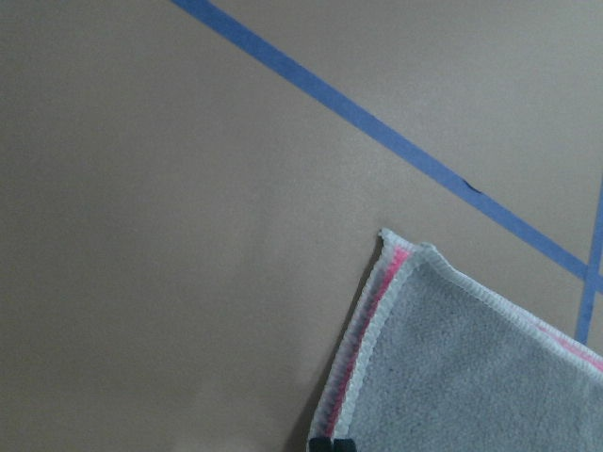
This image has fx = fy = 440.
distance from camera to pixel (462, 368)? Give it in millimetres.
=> approximately 198 mm
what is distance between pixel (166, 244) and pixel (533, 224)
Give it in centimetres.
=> approximately 19.2 cm
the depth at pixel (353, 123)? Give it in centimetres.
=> approximately 20.0 cm
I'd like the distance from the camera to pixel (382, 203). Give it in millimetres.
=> approximately 199 mm
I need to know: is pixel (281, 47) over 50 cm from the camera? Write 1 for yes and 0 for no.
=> 0
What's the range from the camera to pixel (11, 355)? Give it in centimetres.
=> approximately 13.6 cm
